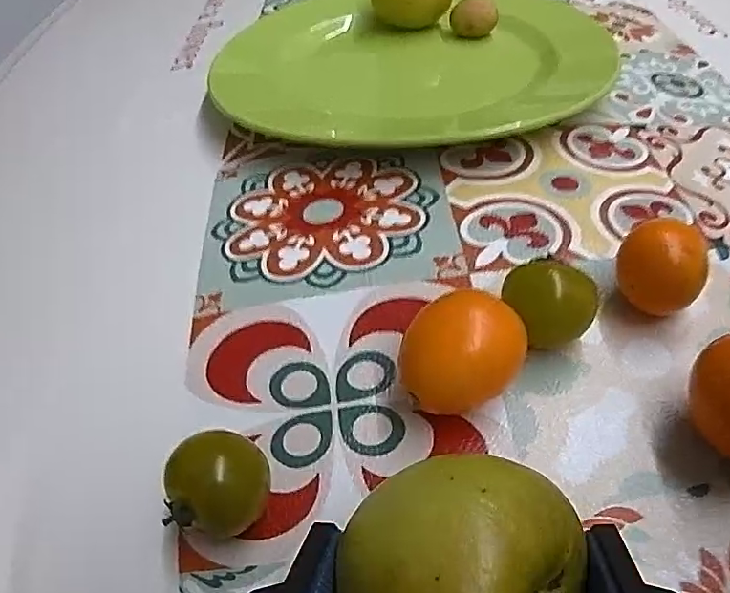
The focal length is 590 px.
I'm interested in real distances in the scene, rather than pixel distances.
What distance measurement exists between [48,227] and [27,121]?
0.527 feet

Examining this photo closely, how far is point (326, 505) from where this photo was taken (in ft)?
0.49

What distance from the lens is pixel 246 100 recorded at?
269 millimetres

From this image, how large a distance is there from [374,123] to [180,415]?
14.6 cm

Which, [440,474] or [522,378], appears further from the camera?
[522,378]

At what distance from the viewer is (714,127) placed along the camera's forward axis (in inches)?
10.05

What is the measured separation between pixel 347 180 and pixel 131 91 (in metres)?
0.20

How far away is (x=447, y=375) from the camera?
0.15m

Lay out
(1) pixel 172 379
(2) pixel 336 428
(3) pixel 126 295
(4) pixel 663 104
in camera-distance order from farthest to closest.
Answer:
(4) pixel 663 104, (3) pixel 126 295, (1) pixel 172 379, (2) pixel 336 428

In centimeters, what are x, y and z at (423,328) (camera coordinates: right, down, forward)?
(1.5, 0.8, 15.3)

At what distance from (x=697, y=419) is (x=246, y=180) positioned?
7.94 inches

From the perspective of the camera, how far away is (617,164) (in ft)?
0.77

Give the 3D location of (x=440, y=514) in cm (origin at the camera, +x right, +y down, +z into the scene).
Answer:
(1.2, 3.4, 8.8)

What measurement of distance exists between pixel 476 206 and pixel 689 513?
0.14m

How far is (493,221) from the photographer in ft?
0.71

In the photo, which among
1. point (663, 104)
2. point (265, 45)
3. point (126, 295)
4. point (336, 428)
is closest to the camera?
point (336, 428)

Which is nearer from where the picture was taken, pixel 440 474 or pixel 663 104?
pixel 440 474

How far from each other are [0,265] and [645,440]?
0.28 metres

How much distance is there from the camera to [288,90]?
0.29 metres

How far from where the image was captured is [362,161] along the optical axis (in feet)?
0.83

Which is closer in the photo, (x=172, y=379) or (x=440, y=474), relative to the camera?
(x=440, y=474)

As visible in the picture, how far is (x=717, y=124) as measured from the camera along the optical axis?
0.26 meters

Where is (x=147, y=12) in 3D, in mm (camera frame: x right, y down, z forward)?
(-207, -265, 473)
